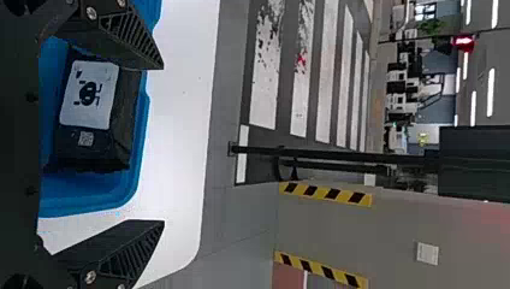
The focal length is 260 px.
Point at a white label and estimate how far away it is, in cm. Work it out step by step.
Pixel: (89, 95)
Edge pixels: (83, 126), (94, 61)
Span in the image = sqrt((94 - 83)**2 + (126 - 61)**2) = 66 px
True span ~ 6.5 cm
Distance from the camera = focal length * true span / span in the image = 260 * 6.5 / 66 = 25.6 cm
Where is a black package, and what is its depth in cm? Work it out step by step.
Pixel: (93, 145)
Edge pixels: (61, 110), (134, 125)
Span in the image = sqrt((134 - 61)**2 + (125 - 110)**2) = 75 px
True span ~ 7.0 cm
Distance from the camera = focal length * true span / span in the image = 260 * 7.0 / 75 = 24.3 cm
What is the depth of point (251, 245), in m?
2.051
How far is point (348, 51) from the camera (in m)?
4.411
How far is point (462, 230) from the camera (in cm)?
163.4
